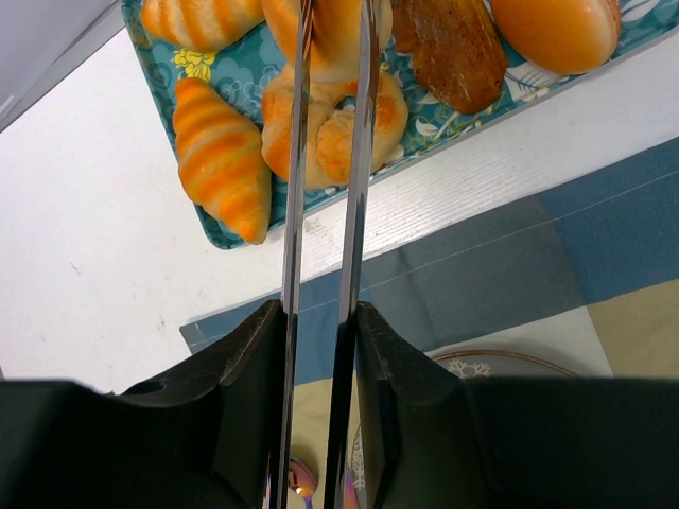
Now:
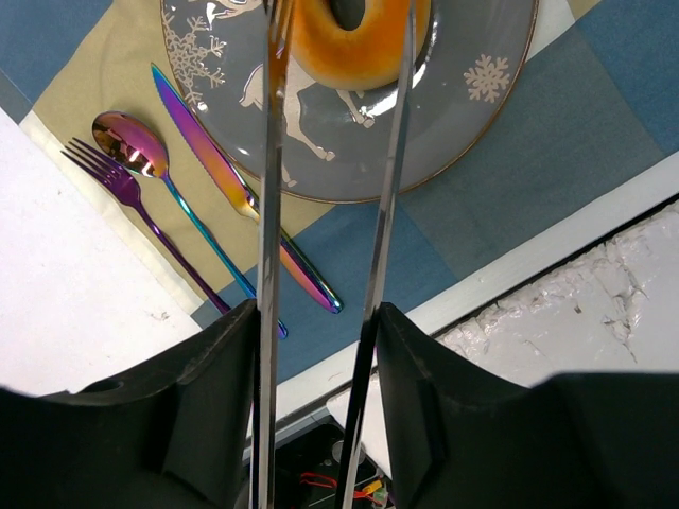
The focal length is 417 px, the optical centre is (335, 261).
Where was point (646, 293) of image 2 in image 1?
out of view
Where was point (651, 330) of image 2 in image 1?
out of view
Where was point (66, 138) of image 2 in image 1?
hidden
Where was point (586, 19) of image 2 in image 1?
out of view
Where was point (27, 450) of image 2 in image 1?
on the gripper
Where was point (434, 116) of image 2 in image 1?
out of view
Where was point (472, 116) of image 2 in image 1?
out of view
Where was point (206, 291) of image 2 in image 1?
out of view
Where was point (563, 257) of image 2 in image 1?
out of view
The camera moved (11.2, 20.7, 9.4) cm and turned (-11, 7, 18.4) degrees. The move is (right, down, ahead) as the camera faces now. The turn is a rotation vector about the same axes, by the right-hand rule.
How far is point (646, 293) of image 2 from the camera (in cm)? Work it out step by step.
Match in image 1: out of view, so can't triangulate
Depth ≈ 27.3 cm
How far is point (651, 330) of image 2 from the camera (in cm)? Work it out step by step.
Match in image 1: out of view, so can't triangulate
Depth ≈ 28.1 cm
